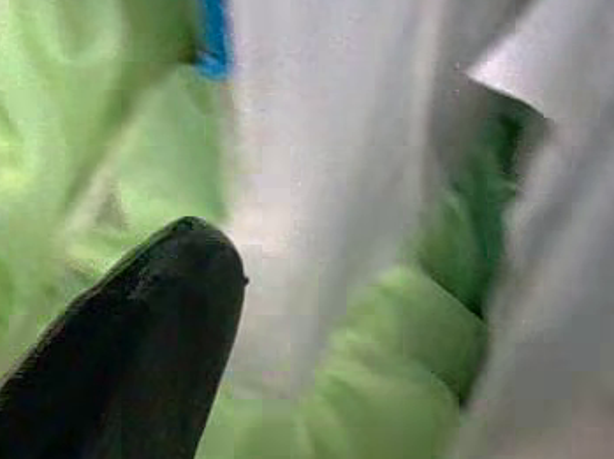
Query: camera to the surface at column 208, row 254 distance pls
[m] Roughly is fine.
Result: ~0.10 m
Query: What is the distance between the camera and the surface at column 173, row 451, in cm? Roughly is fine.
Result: ~8 cm
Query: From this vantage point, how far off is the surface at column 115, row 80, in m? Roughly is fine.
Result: ~0.25 m
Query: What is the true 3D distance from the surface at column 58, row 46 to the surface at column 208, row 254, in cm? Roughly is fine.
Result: ~17 cm
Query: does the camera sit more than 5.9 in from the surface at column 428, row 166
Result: yes
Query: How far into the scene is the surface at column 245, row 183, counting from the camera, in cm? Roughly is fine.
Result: ~24 cm
